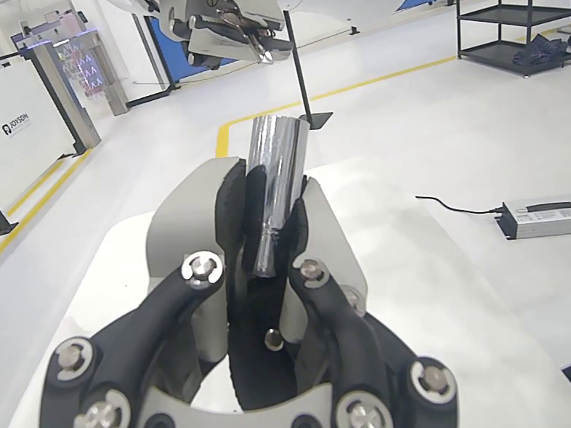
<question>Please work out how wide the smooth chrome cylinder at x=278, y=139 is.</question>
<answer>16 millimetres</answer>
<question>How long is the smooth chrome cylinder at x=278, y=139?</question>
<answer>50 millimetres</answer>
